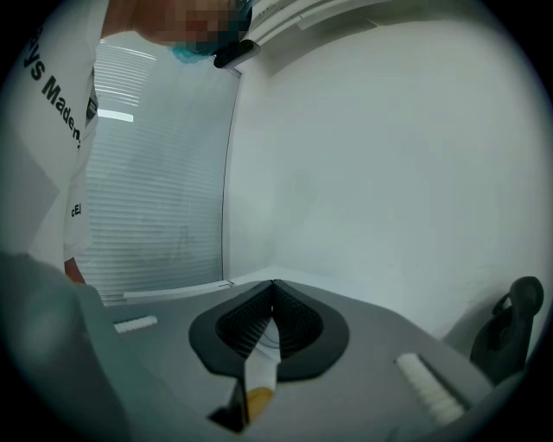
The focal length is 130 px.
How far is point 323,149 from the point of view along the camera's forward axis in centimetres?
57.4

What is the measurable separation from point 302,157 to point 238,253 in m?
0.599

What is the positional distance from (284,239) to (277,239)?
43mm

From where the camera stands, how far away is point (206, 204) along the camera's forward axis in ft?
1.932

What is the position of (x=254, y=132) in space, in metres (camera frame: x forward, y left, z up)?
(0.733, 0.141, 0.550)

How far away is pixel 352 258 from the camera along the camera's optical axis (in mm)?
480

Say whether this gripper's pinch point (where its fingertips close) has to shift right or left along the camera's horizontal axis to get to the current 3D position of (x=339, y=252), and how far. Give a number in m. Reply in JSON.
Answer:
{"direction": "right", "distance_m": 0.272}

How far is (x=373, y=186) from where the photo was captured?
1.452ft

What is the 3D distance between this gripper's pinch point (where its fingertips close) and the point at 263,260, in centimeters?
64.5

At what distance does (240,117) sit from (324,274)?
3.291 ft

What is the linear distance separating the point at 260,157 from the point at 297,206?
39.0 cm

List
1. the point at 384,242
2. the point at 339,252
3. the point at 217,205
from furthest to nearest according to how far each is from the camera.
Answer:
1. the point at 217,205
2. the point at 339,252
3. the point at 384,242

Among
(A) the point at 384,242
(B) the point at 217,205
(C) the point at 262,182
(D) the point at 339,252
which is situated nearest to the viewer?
(A) the point at 384,242

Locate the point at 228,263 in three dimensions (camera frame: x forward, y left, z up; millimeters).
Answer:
(602, 236, -220)

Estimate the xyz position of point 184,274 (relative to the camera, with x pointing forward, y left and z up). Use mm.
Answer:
(500, 423, -257)

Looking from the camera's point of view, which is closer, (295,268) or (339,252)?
(339,252)

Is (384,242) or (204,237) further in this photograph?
(204,237)

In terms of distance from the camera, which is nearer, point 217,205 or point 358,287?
point 358,287

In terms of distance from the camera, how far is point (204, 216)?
22.95 inches

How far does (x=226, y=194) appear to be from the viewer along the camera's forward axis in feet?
2.113

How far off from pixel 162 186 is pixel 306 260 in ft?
2.456

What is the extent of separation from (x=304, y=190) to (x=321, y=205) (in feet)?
0.384

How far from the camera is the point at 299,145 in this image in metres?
0.654

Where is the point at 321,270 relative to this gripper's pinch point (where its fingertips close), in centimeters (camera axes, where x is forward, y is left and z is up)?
(44.7, -21.2, -18.2)

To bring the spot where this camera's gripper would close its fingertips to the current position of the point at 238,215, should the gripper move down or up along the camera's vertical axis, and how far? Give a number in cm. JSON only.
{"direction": "up", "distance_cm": 7.2}

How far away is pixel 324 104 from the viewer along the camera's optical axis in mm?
571

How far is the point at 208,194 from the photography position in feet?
1.960
